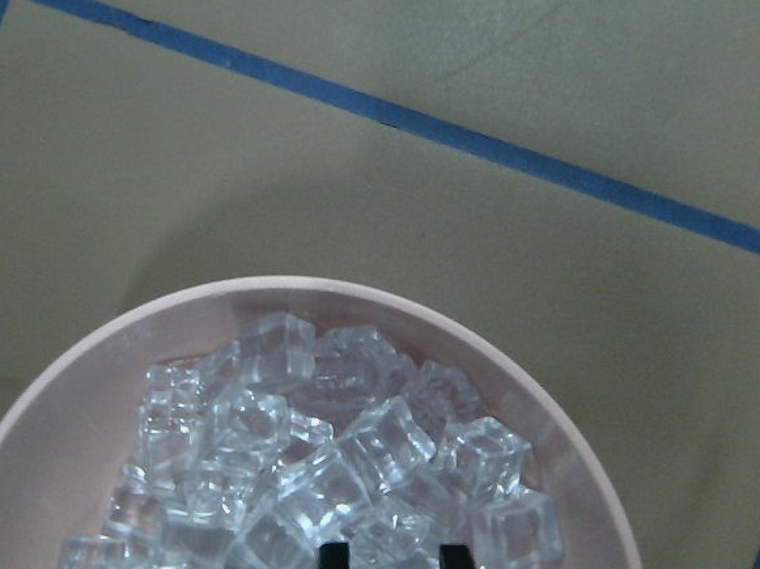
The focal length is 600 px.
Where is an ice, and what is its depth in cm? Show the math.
Pixel: (514, 529)
Edges: (472, 534), (558, 526)
Apparent size = √((558 - 472)² + (534 - 526)²) = 86 px
True size ≈ 2.9 cm
Depth = focal length × true size / apparent size = 600 × 2.9 / 86 = 20.2 cm
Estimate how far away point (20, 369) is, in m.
0.28
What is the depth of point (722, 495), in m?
0.26
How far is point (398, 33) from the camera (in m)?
0.27
